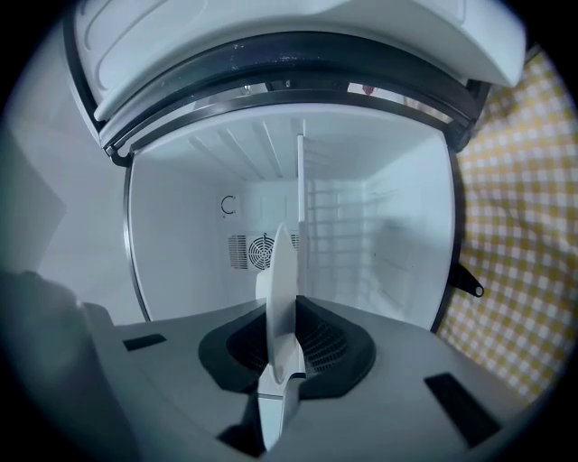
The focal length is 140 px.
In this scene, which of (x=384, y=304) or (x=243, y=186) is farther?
(x=243, y=186)

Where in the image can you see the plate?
(283, 272)

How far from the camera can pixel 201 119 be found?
0.10 m

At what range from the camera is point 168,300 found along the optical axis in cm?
17.8

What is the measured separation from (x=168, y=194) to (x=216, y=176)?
0.10m

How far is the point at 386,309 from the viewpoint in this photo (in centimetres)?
21.5

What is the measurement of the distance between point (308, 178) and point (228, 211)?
8.14 inches

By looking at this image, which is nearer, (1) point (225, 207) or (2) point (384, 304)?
(2) point (384, 304)

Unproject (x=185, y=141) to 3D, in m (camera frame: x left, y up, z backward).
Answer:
(0.122, 0.106, -0.123)

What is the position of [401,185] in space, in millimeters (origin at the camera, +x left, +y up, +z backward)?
(-182, 73, -179)

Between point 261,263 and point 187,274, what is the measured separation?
0.17 m

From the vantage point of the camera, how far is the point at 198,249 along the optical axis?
0.868ft

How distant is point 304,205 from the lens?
5.60 inches

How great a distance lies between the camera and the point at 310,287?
0.33m

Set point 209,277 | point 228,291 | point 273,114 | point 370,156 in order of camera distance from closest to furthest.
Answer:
1. point 273,114
2. point 370,156
3. point 209,277
4. point 228,291

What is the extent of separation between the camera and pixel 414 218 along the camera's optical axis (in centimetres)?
15.7

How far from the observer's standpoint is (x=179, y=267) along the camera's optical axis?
212 millimetres

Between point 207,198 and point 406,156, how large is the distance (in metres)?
0.39
